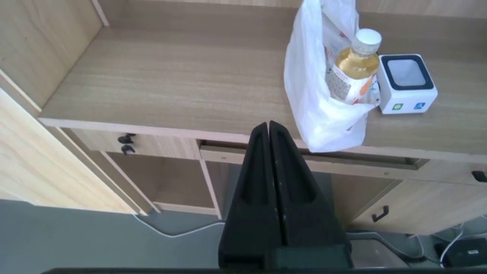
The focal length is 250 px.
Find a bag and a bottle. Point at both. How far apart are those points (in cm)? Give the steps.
Bag: pixel (330, 120), depth ≈ 38.7 cm
Bottle: pixel (354, 69), depth ≈ 39.6 cm
Offset across the image ≈ 9.2 cm
Depth offset = 39.6 - 38.7 = 0.9 cm
Distance = sqrt(offset across the image^2 + depth offset^2) = sqrt(9.2^2 + 0.9^2) = 9.2 cm
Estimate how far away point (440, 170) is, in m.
0.552
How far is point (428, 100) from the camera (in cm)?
49.3
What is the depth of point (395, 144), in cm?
47.8
